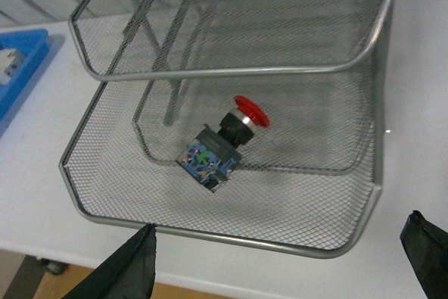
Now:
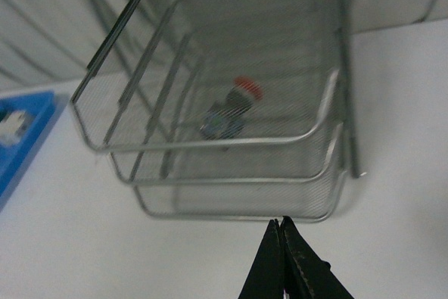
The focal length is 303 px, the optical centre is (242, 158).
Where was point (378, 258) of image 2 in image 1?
[400, 218]
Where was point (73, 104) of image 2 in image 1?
[73, 23]
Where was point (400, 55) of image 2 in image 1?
[436, 8]
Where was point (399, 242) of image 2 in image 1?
[425, 203]
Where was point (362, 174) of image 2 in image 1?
[387, 131]
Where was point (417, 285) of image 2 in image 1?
hidden
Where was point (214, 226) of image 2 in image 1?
hidden
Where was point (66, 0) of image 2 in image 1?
out of view
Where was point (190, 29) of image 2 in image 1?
out of view
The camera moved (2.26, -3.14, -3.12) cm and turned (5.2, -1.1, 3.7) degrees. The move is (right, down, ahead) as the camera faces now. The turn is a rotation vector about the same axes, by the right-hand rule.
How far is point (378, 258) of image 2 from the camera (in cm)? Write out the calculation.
Same point in image 1: (400, 218)
Lens distortion: small
Without the rotation = (400, 218) rotated by (-5.2, 1.1, -3.7) degrees = (415, 237)
Disparity in x = 415 - 378 = 37 px
Pixels from centre = 415 - 242 = 173 px
Depth = (focal length * move right - pixels from centre * move ahead) / disparity = (303 * 2.26 - 173 * (-3.12)) / 37 = (684.78 - (-539.76)) / 37 = 1224.54 / 37 = 33.1 cm
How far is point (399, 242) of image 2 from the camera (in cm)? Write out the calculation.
Same point in image 1: (425, 203)
Lens distortion: small
Without the rotation = (425, 203) rotated by (-5.2, 1.1, -3.7) degrees = (440, 220)
Disparity in x = 440 - 399 = 41 px
Pixels from centre = 440 - 242 = 198 px
Depth = (focal length * move right - pixels from centre * move ahead) / disparity = (303 * 2.26 - 198 * (-3.12)) / 41 = (684.78 - (-617.76)) / 41 = 1302.54 / 41 = 31.8 cm
